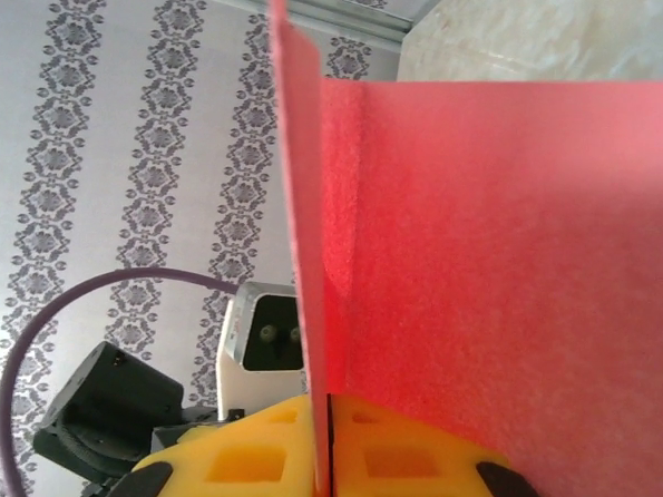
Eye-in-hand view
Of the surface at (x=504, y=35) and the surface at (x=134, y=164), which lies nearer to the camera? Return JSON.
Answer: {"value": "surface at (x=504, y=35)"}
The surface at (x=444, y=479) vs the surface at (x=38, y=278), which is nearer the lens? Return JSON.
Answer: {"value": "surface at (x=444, y=479)"}
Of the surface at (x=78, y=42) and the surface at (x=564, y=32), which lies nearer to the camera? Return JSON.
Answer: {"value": "surface at (x=564, y=32)"}
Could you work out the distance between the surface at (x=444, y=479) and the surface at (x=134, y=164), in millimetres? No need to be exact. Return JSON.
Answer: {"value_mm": 678}
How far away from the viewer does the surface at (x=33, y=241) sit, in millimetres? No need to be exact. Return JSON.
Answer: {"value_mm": 614}
